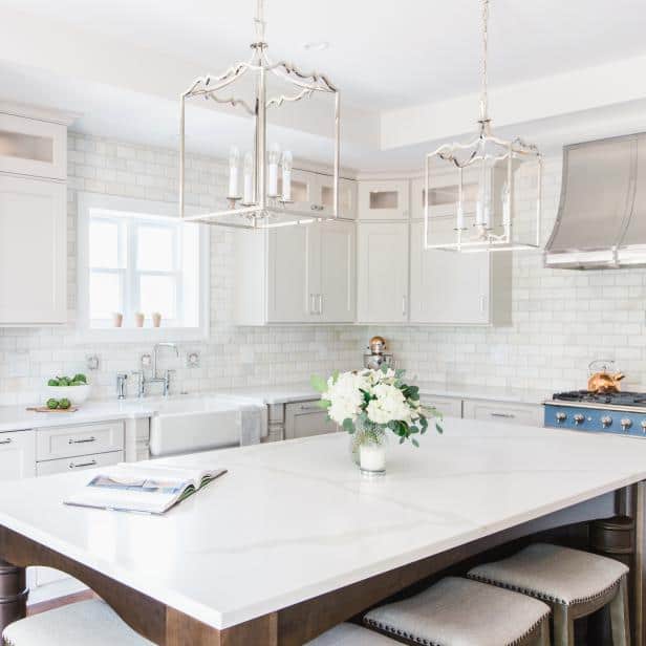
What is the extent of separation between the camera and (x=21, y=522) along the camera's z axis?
2.06m

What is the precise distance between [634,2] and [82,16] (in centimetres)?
269

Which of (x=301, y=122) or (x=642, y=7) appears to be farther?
(x=301, y=122)

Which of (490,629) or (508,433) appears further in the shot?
(508,433)

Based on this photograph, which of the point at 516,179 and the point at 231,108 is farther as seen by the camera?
the point at 516,179

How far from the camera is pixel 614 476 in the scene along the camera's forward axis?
273 cm

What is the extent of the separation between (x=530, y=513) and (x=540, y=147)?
147 inches

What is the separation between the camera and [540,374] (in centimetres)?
588

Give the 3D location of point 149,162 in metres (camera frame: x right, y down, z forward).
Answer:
(-1.20, -1.12, 5.26)

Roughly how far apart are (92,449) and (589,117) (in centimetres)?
363

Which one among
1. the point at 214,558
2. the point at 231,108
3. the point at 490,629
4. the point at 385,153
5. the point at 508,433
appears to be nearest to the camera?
the point at 214,558

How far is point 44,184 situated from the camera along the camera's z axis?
434 cm

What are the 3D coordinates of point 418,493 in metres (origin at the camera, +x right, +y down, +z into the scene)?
(0.31, 0.55, 2.43)

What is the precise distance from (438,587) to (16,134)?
11.1 feet

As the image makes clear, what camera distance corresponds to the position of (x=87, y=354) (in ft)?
16.4

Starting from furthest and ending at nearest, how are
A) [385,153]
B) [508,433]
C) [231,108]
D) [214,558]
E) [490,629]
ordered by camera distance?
[385,153] → [231,108] → [508,433] → [490,629] → [214,558]

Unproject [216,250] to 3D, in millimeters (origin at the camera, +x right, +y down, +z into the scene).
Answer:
(-805, -551, 5742)

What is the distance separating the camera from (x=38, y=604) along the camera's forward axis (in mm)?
4188

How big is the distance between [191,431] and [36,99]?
2.11m

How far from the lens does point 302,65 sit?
177 inches

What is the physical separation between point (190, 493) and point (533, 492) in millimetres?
1095

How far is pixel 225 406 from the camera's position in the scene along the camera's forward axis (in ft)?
17.4

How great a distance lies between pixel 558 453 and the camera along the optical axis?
313 cm
